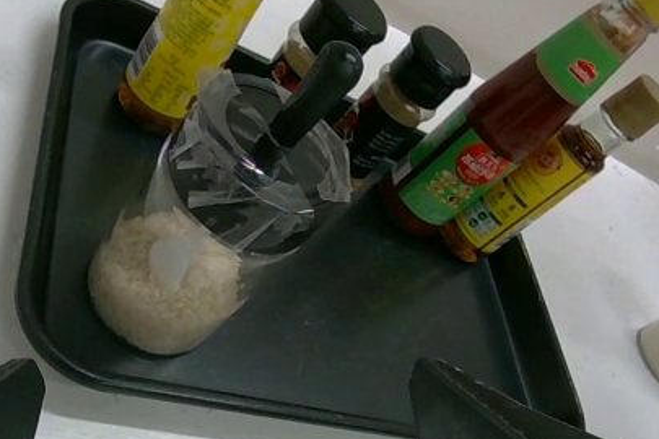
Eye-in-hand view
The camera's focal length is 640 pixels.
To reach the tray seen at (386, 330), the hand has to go right.
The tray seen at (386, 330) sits three hundred sixty-seven millimetres from the camera.
